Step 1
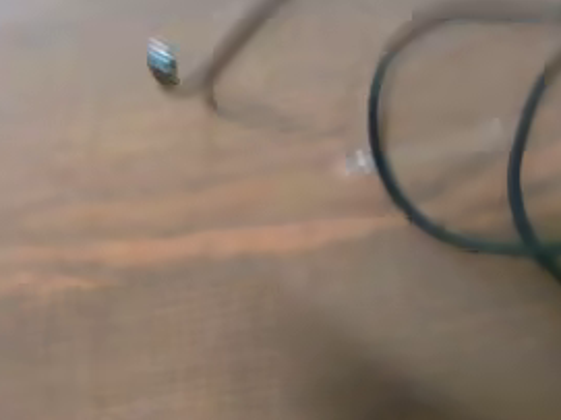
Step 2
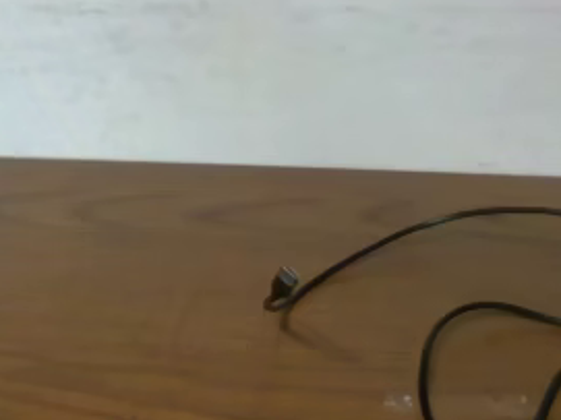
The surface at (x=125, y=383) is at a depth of 0.36 meters.
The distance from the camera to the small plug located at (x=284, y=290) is 0.44 meters.
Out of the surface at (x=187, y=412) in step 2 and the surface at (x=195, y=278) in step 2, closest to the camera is the surface at (x=187, y=412) in step 2.
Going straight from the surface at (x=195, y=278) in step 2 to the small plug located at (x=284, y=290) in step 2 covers 0.06 meters.
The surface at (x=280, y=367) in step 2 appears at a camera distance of 0.38 meters.
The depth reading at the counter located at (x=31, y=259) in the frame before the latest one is 0.31 meters.
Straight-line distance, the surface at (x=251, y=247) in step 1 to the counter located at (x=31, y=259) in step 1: 0.11 meters.
